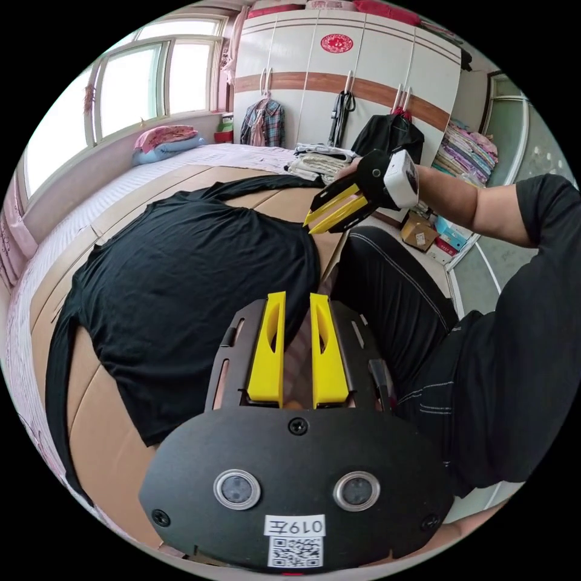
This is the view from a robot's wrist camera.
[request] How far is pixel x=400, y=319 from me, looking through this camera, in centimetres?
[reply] 46.5 centimeters
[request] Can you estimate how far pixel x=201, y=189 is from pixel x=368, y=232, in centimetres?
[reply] 77.3 centimeters
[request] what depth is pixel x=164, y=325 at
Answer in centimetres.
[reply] 29.8 centimeters
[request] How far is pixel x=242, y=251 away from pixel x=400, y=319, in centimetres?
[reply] 50.7 centimeters
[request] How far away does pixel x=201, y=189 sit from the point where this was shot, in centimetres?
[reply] 66.5 centimeters
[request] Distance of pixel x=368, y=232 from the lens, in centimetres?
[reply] 52.1 centimeters
